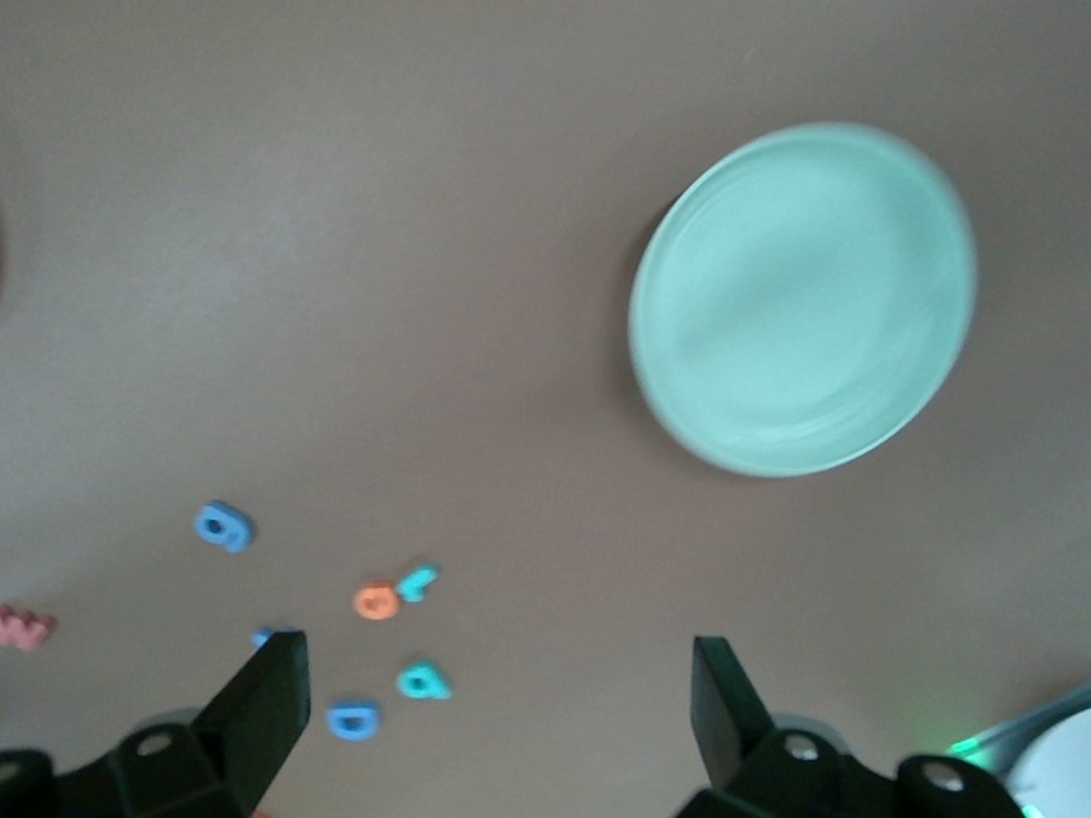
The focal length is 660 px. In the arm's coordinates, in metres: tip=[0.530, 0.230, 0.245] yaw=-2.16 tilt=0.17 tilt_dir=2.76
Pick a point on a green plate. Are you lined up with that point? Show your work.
Green plate: pixel (802, 311)
Where the gripper would land: (513, 395)
Gap right in the image ≈ 0.176 m
Gap up in the image ≈ 0.049 m
Image right, in the arm's axes = (cos(yaw), sin(yaw)) = (cos(-2.16), sin(-2.16)) = (-0.556, -0.831)
Image up, in the arm's axes = (-sin(yaw), cos(yaw)) = (0.831, -0.556)
Move = gap right × image right + gap up × image up = 0.176 × (-0.556, -0.831) + 0.049 × (0.831, -0.556) = (-0.057, -0.173) m
New position = tip + move = (0.530, 0.230) + (-0.057, -0.173) = (0.473, 0.057) m
Length of the move = √((-0.057)² + (-0.173)²) = 0.182 m
Lined up (within 0.02 m)? 0.182 ≥ 0.02, so no
